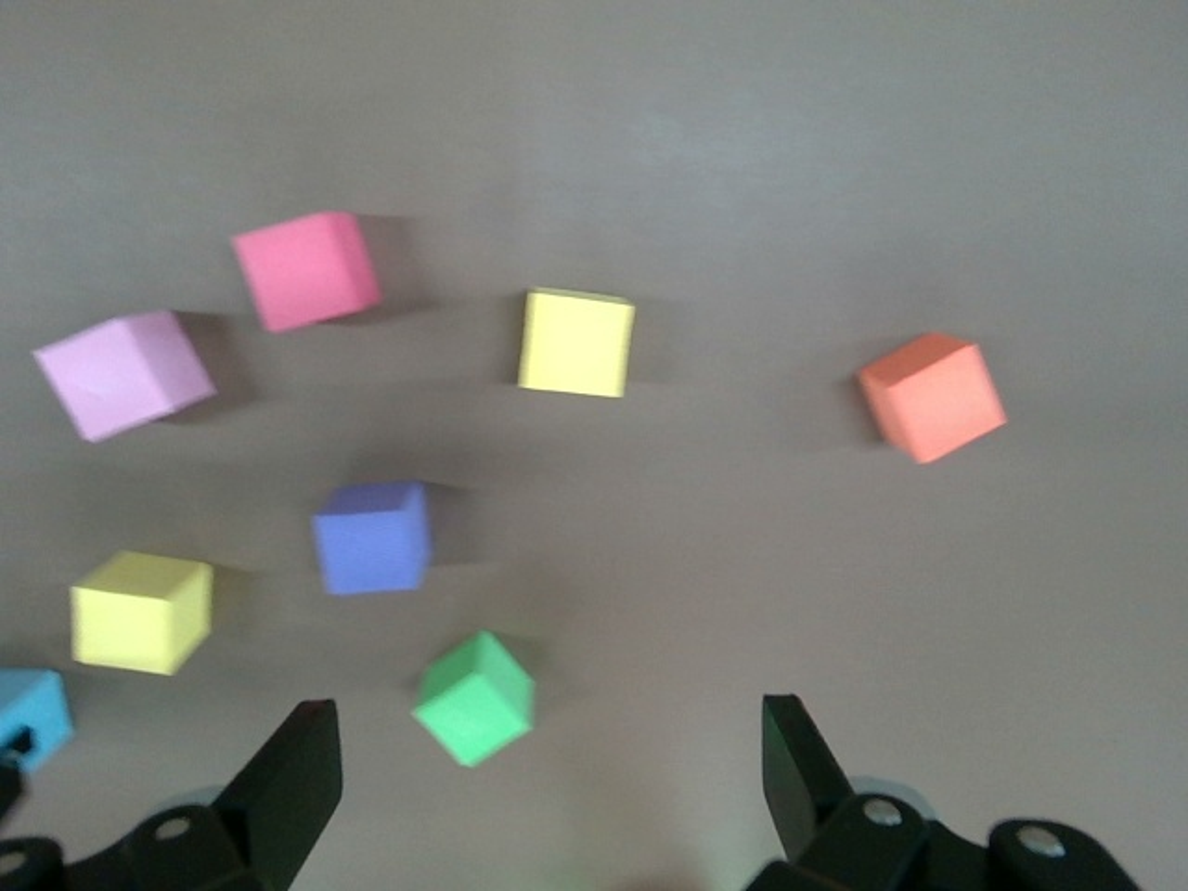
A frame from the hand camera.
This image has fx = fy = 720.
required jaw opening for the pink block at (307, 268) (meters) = 0.074
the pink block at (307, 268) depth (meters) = 0.432
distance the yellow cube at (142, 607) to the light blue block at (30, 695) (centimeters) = 14.6
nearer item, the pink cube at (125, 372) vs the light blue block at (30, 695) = pink cube
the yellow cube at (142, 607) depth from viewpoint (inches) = 19.3
